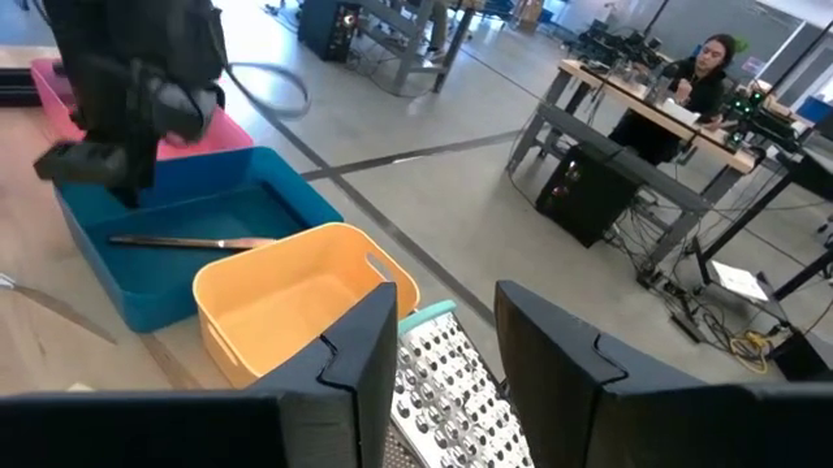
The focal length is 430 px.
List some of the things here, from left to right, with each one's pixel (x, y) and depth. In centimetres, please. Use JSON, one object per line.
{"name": "knife", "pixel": [35, 295], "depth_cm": 39.1}
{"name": "wooden desk", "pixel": [40, 349], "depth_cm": 35.9}
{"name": "knife", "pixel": [237, 243], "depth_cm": 51.9}
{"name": "teal plastic bin", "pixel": [247, 191], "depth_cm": 60.7}
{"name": "orange plastic bin", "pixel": [258, 308], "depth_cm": 46.4}
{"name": "black computer tower", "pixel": [585, 195], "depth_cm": 256.4}
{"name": "white paper", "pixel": [742, 282], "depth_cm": 267.6}
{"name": "wooden desk", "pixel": [742, 161], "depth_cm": 221.0}
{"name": "black computer tower", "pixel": [803, 356], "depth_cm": 226.6}

